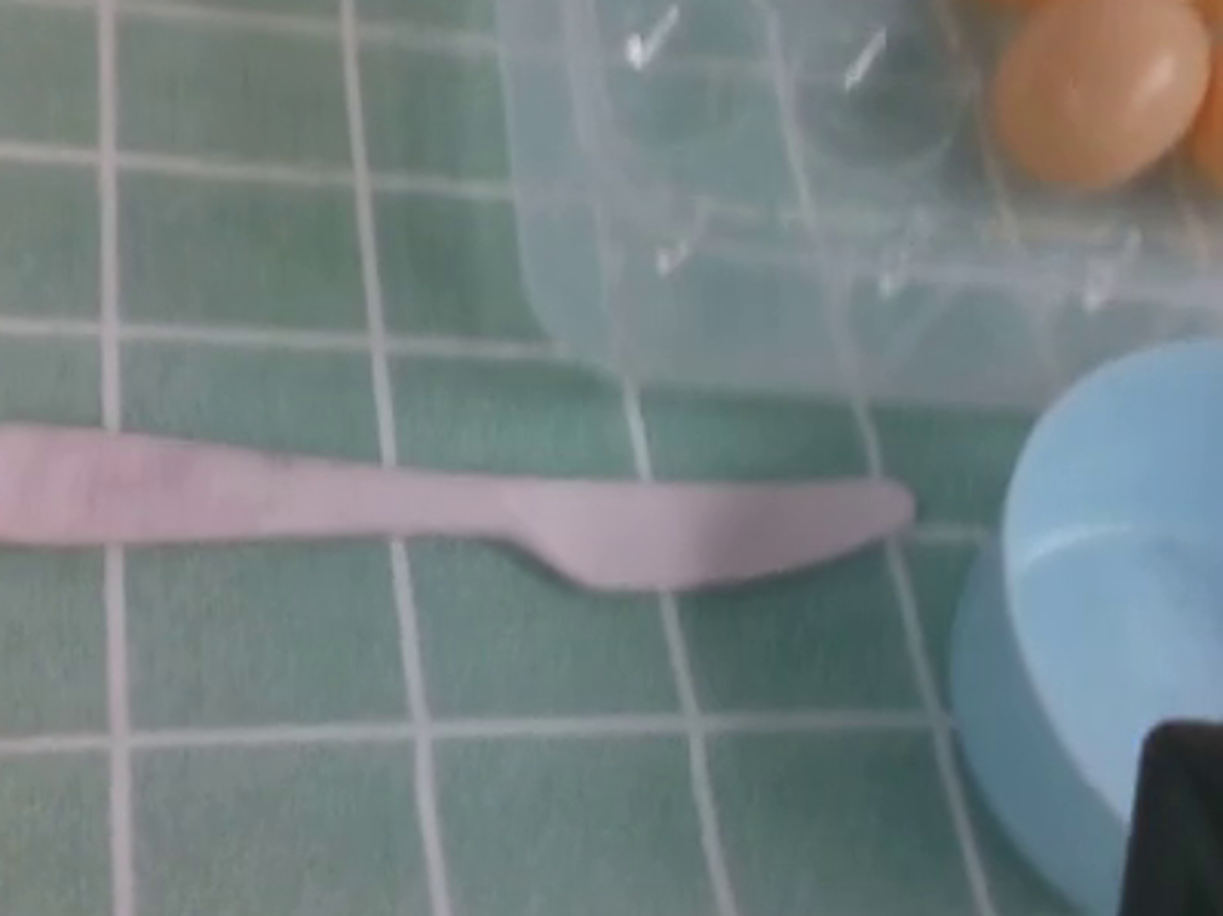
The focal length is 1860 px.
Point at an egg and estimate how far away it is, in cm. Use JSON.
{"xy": [1098, 84], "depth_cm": 38.5}
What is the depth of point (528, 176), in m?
0.341
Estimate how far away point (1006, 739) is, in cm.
29.8
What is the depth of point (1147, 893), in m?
0.117
